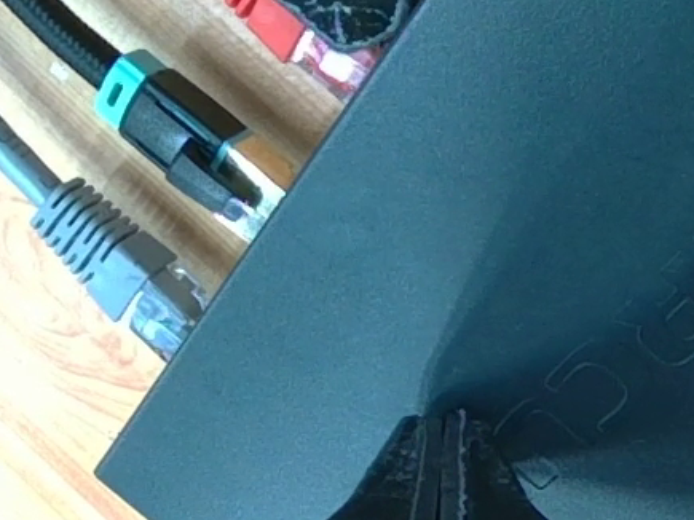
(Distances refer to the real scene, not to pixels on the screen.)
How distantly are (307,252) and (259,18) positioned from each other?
36mm

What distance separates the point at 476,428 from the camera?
0.137m

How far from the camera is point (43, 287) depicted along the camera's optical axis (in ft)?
0.670

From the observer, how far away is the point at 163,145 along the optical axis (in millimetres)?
161

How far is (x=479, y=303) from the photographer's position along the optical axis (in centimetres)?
13.9

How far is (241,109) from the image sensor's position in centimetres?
17.2

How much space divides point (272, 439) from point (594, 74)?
0.076m

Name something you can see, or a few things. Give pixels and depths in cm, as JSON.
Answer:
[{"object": "green-collared plug", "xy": [169, 130], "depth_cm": 16.0}, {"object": "grey plug", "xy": [114, 259], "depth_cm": 17.9}]

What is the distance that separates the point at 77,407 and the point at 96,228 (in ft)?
0.165

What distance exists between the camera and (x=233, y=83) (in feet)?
0.559

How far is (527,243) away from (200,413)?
6.2cm

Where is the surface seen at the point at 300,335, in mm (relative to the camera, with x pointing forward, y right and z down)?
(152, -6, 11)

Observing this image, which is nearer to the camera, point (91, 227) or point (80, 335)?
point (91, 227)

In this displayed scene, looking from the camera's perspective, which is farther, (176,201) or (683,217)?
(176,201)

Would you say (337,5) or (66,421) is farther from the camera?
(66,421)

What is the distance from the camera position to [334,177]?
14.0 cm

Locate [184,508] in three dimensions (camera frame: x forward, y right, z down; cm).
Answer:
(17.4, -2.7, 4.2)

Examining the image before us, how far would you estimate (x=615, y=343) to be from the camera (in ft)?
0.439
